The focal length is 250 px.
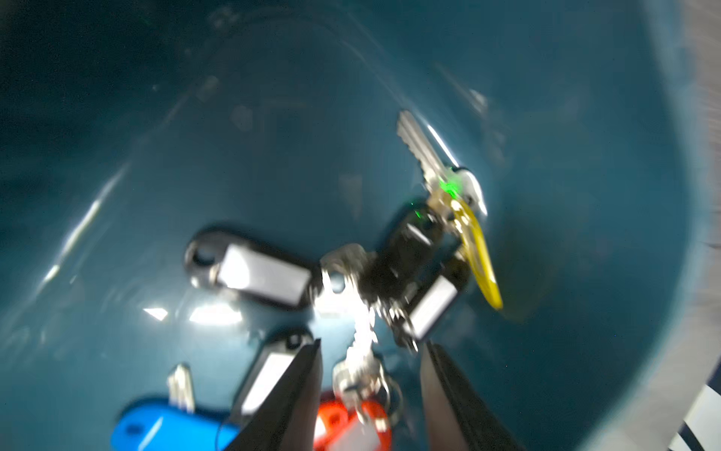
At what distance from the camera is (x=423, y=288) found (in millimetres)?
117

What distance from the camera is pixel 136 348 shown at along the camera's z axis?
9.0 centimetres

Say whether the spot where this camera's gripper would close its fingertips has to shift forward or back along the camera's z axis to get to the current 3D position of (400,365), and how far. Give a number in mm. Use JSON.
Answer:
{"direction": "forward", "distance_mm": 34}

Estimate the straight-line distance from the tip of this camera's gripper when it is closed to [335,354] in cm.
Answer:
2.7

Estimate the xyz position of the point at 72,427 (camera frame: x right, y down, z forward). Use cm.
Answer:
(-10.6, 7.1, 9.1)

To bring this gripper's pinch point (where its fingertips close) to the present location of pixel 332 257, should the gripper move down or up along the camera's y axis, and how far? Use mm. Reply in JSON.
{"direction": "up", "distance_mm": 35}

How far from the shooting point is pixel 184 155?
0.259 feet

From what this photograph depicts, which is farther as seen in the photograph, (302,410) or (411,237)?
(411,237)

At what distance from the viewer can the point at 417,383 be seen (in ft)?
0.435

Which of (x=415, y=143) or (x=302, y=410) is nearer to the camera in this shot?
(x=302, y=410)

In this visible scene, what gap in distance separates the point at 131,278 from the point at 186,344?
3.0cm

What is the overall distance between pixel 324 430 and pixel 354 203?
102 millimetres

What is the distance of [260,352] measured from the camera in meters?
0.105

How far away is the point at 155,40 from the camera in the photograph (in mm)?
69

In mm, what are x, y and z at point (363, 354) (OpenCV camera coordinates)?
(-1, 62, 121)

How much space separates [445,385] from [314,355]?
4.3 centimetres

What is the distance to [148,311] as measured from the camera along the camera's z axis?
8.8 cm

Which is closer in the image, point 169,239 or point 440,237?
point 169,239

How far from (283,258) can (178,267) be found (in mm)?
35

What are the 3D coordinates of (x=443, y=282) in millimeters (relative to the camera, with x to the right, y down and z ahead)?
(36, 28, 116)

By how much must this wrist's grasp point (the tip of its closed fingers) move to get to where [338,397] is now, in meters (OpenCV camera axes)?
(-0.013, 0.031, 0.027)

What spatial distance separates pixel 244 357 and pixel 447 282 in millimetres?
92

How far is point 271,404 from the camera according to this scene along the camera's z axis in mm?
64

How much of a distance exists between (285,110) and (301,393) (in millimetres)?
81

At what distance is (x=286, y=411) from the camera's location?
0.204ft
